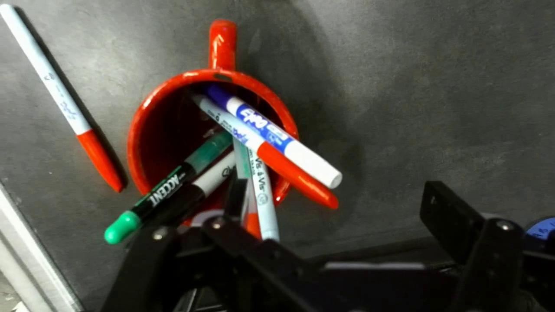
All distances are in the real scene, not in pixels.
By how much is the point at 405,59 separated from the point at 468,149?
99 millimetres

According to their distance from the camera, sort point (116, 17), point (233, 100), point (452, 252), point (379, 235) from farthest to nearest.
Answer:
point (379, 235) → point (116, 17) → point (233, 100) → point (452, 252)

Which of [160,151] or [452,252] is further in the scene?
[160,151]

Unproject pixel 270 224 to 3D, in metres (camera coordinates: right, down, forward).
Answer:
(-0.004, 0.035, 0.166)

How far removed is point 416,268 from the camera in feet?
0.312

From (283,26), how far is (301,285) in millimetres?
193

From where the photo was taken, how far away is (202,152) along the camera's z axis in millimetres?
192

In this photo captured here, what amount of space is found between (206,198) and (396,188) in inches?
6.55

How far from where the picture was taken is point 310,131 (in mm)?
254

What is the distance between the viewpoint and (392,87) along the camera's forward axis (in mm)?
247

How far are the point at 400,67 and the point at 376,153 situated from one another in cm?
7.0

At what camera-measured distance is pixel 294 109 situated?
0.810 feet

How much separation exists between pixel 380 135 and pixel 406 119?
0.024m

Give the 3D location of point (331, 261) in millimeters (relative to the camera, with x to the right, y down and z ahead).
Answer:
(49, 98, 298)

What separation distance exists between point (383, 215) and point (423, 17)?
163 millimetres

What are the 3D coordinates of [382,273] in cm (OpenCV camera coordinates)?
(3.0, 3.4, 9.2)

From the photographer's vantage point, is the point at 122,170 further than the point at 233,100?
Yes

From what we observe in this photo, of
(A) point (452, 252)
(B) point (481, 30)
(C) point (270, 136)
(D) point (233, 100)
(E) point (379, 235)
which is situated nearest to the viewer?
(A) point (452, 252)

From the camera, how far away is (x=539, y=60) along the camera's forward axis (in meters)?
0.248

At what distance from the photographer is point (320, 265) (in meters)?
0.299

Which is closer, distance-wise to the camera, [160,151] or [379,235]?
[160,151]

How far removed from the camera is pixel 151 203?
16.4 centimetres

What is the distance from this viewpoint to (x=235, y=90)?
21.2cm
